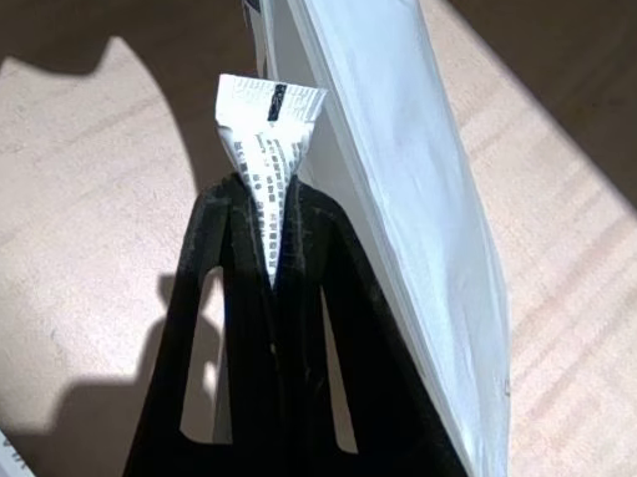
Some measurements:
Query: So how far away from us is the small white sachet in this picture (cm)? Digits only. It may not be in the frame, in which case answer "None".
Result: 11.4
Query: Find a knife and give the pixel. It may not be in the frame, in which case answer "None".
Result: None
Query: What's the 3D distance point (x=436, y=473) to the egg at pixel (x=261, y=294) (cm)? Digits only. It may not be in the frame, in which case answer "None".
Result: None
